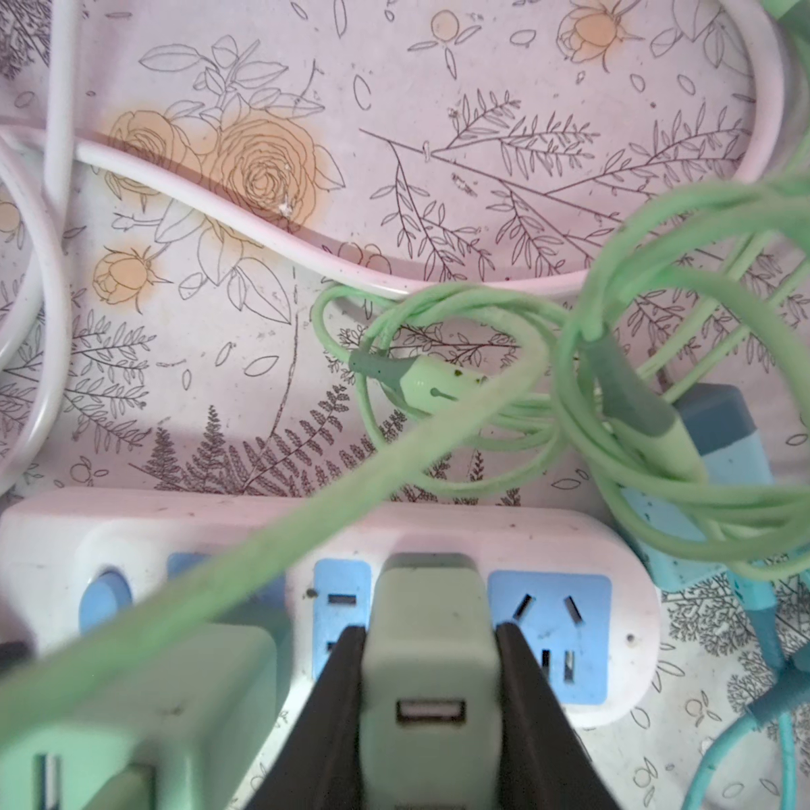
For the fingers to line up with the power strip at (91, 549), the hand should shift 3.9 inches to the left.
The camera depth at the power strip at (91, 549) is 5.1 inches.
